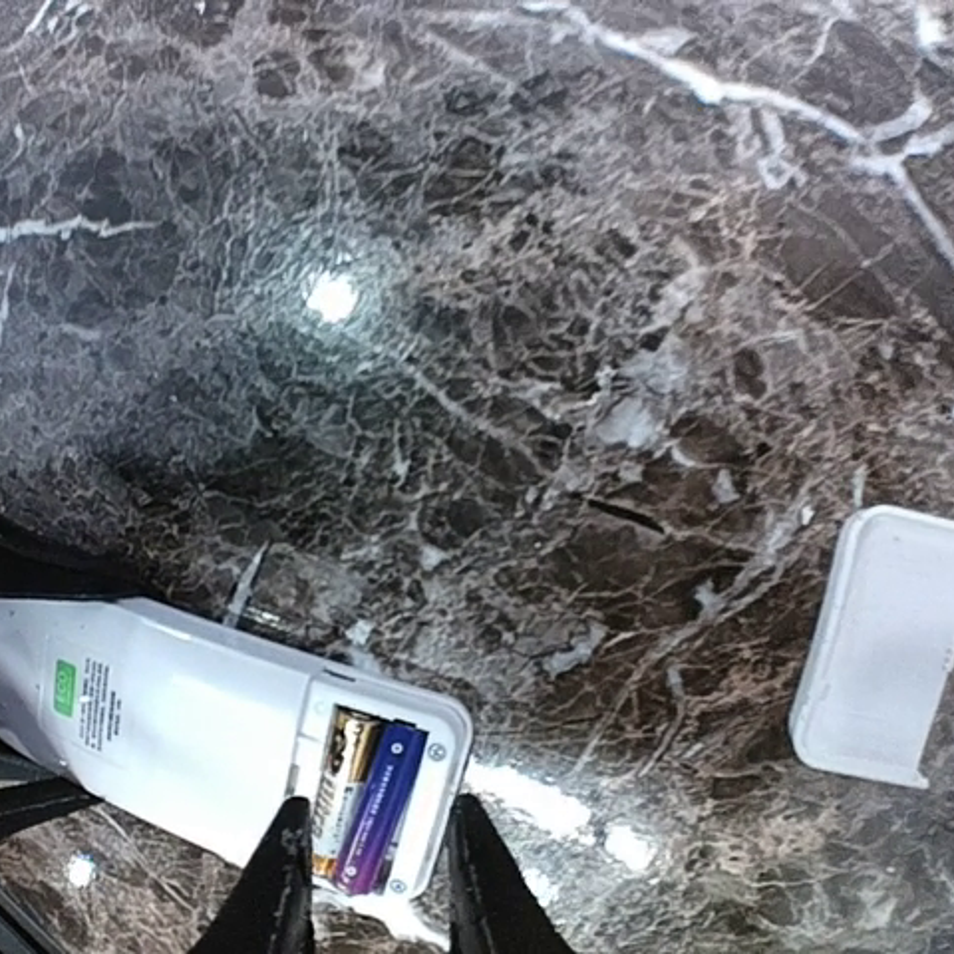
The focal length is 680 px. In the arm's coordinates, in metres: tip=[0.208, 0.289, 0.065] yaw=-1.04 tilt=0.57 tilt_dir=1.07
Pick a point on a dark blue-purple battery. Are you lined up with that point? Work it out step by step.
Dark blue-purple battery: pixel (398, 760)
Where the gripper would land: (445, 735)
Offset right in the image ≈ -0.010 m
Offset up in the image ≈ -0.007 m
Image right, in the arm's axes = (cos(yaw), sin(yaw)) = (cos(-1.04), sin(-1.04)) = (0.506, -0.862)
Image up, in the arm's axes = (-sin(yaw), cos(yaw)) = (0.862, 0.506)
Move = offset right × image right + offset up × image up = -0.010 × (0.506, -0.862) + (-0.007) × (0.862, 0.506) = (-0.011, 0.005) m
Target = tip + move = (0.208, 0.289) + (-0.011, 0.005) = (0.197, 0.294) m
Length of the move = √((-0.011)² + 0.005²) = 0.012 m
Lined up (within 0.02 m)? 0.012 < 0.02, so yes
